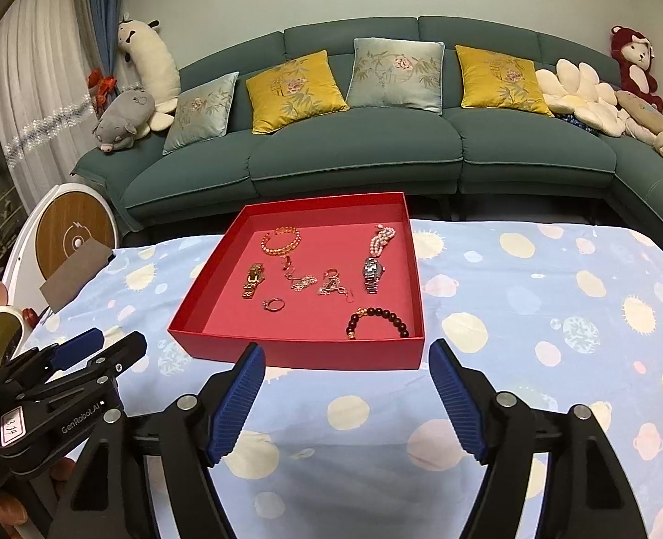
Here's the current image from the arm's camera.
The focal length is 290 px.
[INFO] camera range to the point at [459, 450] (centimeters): 16.5
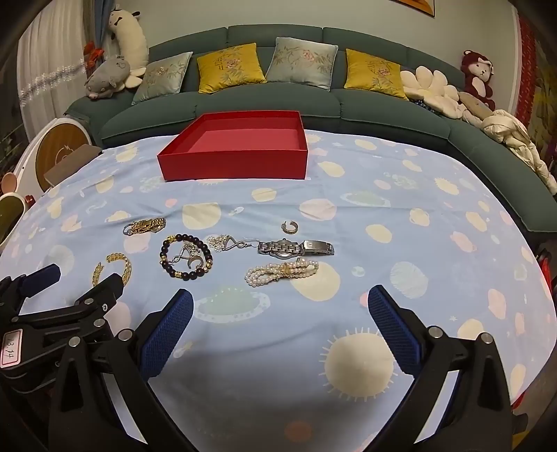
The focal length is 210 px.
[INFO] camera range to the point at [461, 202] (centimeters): 29.3
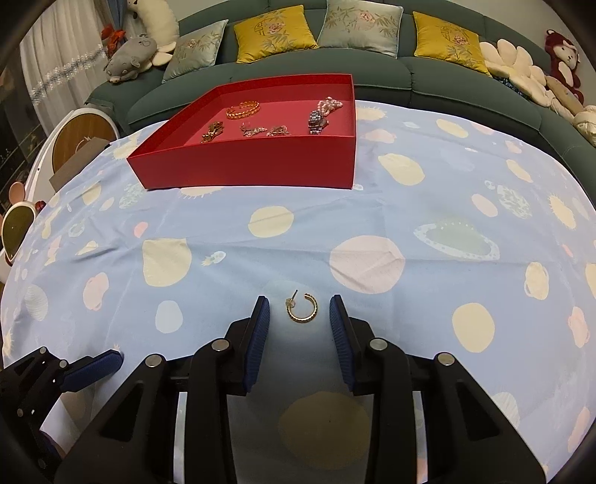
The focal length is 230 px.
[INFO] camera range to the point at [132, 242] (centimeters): 17.8
